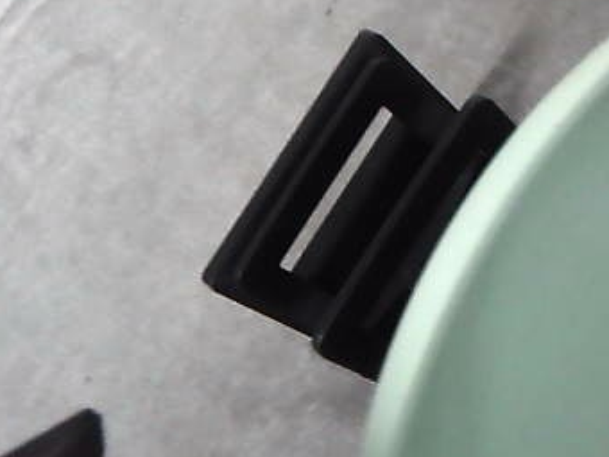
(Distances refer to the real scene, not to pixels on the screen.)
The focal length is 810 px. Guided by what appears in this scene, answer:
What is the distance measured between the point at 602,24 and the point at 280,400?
0.710 feet

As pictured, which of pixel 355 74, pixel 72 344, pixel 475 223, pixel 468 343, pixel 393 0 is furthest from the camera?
pixel 72 344

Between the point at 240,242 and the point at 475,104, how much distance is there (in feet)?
0.328

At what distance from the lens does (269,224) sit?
30.0 cm

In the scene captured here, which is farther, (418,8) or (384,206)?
(418,8)

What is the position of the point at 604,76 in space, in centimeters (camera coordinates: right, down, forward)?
(4.2, -2.1, 11.1)

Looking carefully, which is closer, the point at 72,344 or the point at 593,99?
the point at 593,99

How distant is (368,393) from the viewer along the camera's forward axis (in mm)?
340

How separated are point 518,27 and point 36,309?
325 mm

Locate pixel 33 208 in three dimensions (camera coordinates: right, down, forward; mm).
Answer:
(-177, -13, 546)

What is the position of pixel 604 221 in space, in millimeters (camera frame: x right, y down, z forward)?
(55, -1, 144)

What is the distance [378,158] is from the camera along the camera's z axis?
0.329 meters

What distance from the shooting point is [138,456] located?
1.336 feet

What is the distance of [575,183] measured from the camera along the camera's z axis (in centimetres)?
13.6

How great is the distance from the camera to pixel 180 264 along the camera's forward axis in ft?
1.447

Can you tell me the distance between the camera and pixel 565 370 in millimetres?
152

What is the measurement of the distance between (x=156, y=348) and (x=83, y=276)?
0.286 feet

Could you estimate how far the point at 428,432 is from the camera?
0.131m

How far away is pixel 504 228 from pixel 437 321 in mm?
17

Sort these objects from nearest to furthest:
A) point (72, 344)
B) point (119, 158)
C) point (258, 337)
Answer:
1. point (258, 337)
2. point (72, 344)
3. point (119, 158)

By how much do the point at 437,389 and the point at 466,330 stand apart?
1.2cm

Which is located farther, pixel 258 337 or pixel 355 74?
pixel 258 337

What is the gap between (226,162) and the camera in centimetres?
44.9
